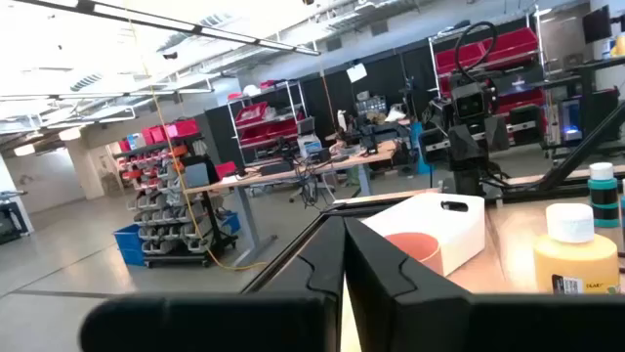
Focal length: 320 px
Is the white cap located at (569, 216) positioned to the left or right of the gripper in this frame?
For the white cap located at (569, 216), it's right.
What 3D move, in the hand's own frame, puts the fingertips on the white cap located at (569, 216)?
Measured from the fingertips in the tool frame, the white cap located at (569, 216) lies 6.8 inches to the right, 1.9 inches down and 4.2 inches forward.
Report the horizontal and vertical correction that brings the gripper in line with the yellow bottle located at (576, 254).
Move the gripper 6.9 inches to the right and 2.8 inches down.
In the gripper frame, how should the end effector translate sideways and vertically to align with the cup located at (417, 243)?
The in-plane displacement from the gripper axis to the cup located at (417, 243) amounts to 3.9 inches to the right and 4.9 inches down.
